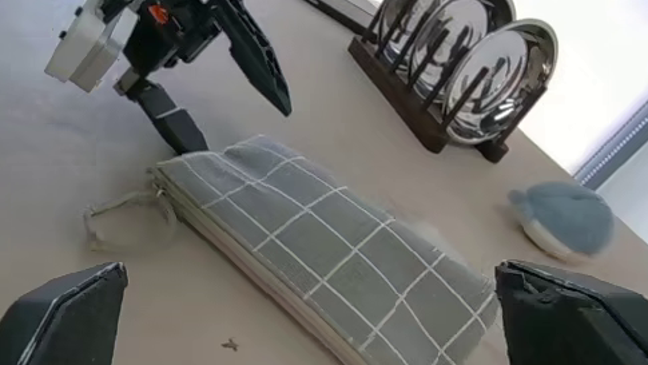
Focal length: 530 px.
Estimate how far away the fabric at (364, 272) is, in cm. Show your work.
Actual span ≈ 21.3 cm
Edge pixels: (225, 151), (465, 360)
Span in pixels = sqrt((465 - 225)^2 + (360 - 151)^2) = 318 px
Distance from the camera = focal length * actual span / span in pixels = 530 * 21.3 / 318 = 35.5 cm
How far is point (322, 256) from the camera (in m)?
0.324
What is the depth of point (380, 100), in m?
0.629
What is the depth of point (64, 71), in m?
0.296
